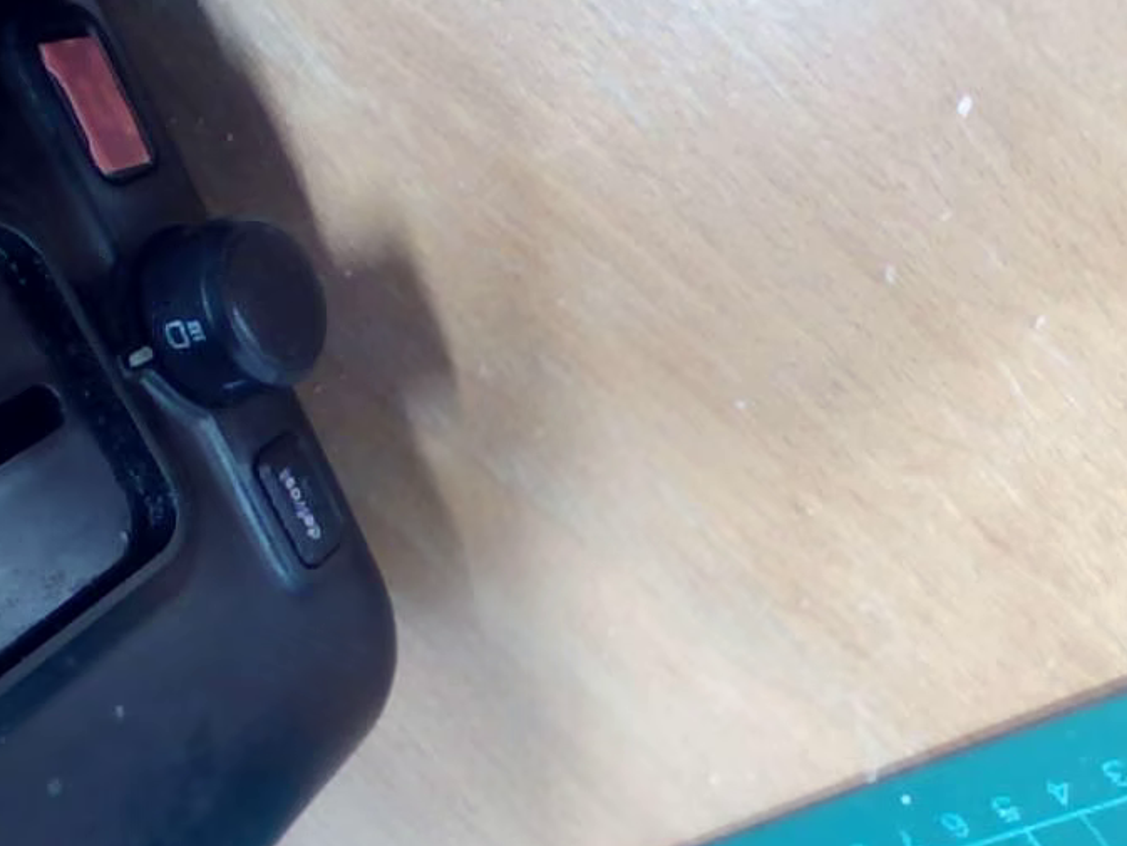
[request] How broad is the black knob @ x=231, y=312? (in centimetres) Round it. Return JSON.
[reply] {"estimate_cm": 4}
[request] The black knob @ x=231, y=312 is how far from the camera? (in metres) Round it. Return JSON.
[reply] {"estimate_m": 0.25}
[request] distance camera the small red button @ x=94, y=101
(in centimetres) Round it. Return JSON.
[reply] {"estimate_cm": 25}
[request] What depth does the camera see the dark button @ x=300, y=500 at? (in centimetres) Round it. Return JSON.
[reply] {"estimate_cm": 29}
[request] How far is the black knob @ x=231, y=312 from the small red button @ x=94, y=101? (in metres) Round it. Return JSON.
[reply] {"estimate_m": 0.05}
